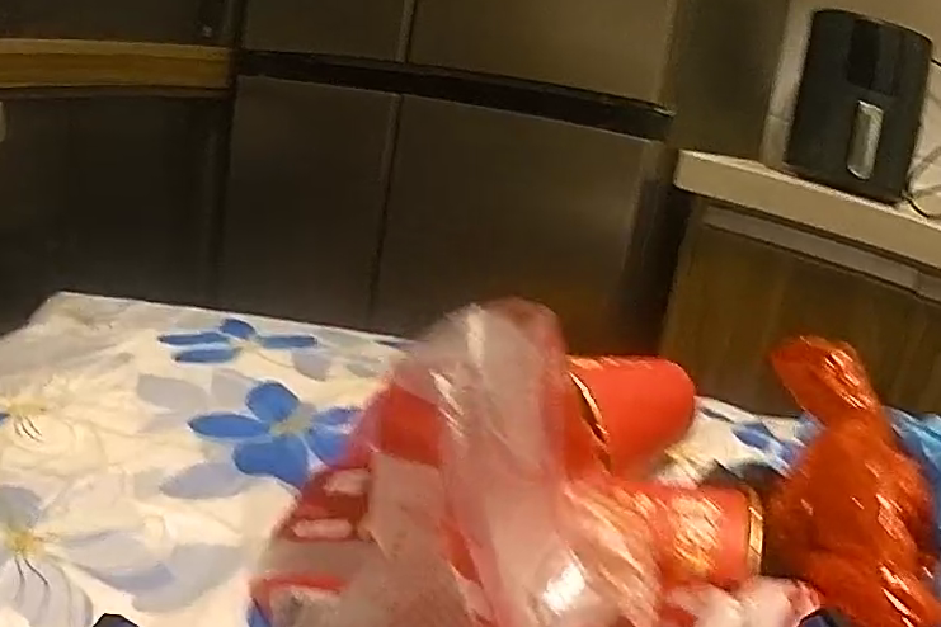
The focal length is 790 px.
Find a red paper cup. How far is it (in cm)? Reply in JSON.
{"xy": [635, 400], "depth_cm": 38.1}
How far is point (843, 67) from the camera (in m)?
1.08
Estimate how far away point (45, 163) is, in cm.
105.7
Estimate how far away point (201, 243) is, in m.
1.31
